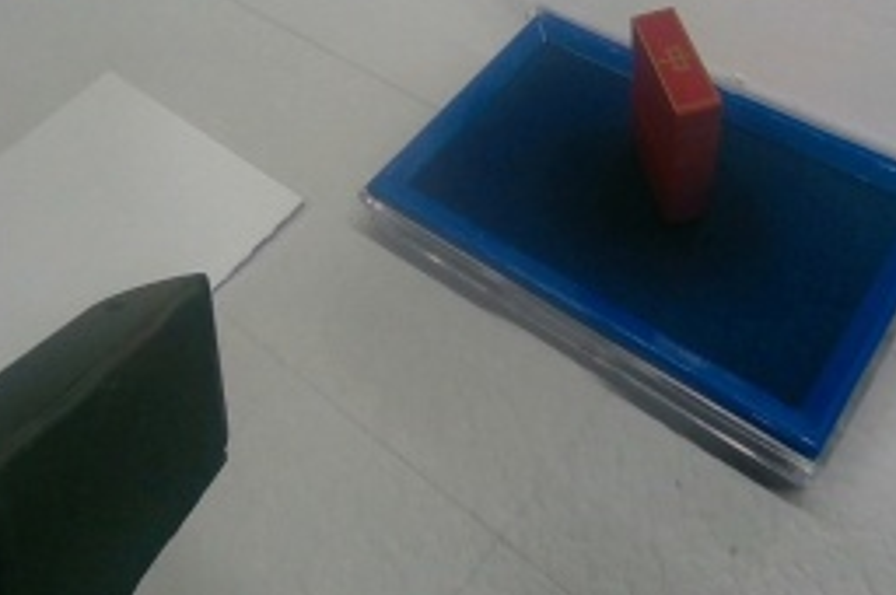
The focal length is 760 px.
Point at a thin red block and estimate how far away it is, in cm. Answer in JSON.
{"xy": [673, 96], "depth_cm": 16.1}
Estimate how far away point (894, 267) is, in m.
0.18
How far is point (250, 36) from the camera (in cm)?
27.5
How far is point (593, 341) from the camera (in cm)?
18.7
